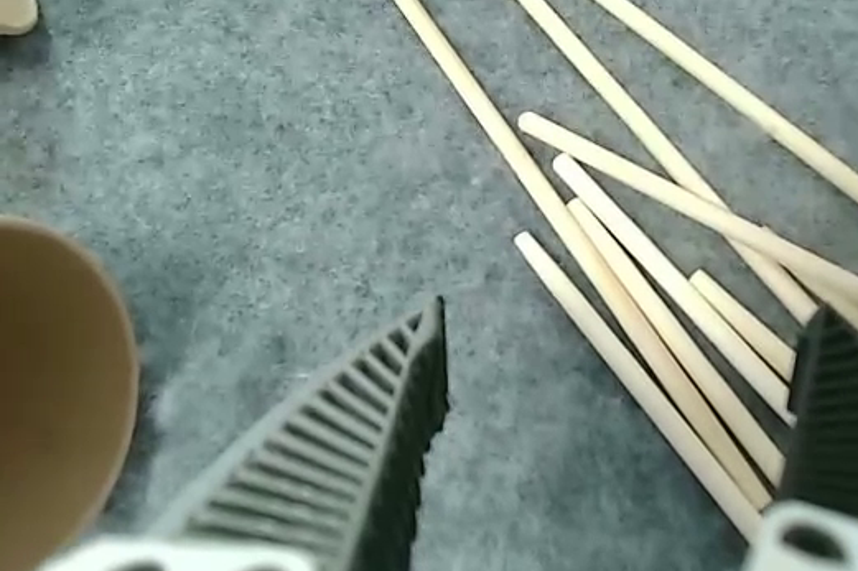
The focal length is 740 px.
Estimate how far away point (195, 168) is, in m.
0.196
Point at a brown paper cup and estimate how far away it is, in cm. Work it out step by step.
Location: (68, 346)
Edge pixels: (69, 241), (69, 540)
Apparent span = 540 - 241 = 299 px
Actual span: about 6.0 cm
Distance from the camera = focal length * actual span / apparent span = 740 * 6.0 / 299 = 14.8 cm
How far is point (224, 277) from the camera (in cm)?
18.5
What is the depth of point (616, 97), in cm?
19.6
